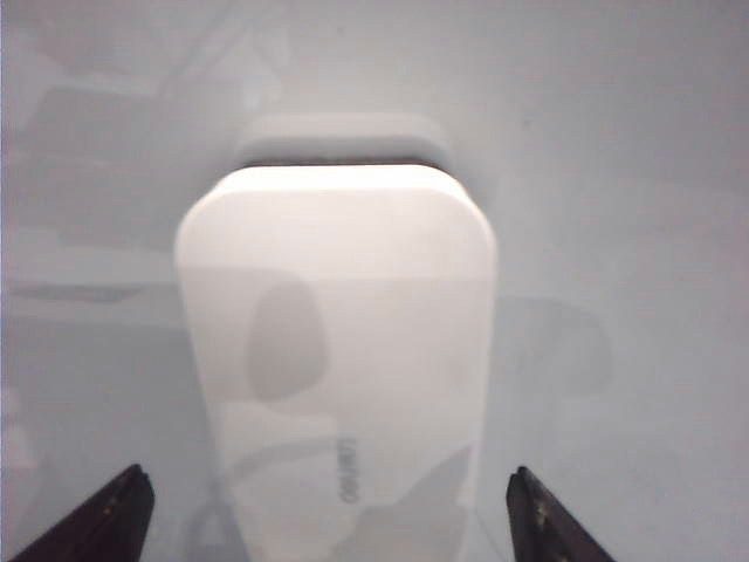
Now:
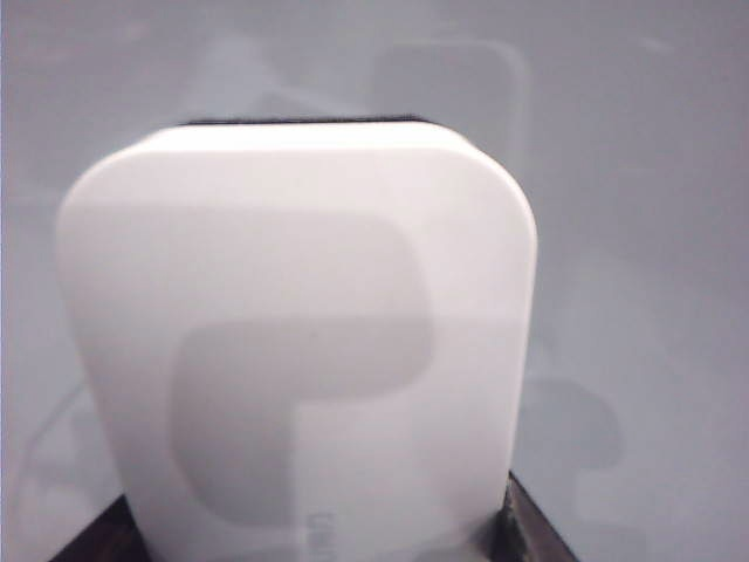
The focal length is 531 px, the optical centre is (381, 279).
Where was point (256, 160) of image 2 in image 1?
moved
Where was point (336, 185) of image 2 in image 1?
moved
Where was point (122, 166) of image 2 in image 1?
moved
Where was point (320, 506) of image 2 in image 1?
moved
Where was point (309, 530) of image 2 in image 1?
moved
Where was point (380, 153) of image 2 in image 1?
moved
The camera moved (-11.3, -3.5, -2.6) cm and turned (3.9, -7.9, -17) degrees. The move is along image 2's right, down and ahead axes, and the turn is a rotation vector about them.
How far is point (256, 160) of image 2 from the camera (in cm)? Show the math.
Same point in image 1: it moved, so can't triangulate
Depth ≈ 6.7 cm
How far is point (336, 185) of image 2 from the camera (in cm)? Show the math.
Same point in image 1: it moved, so can't triangulate
Depth ≈ 6.8 cm
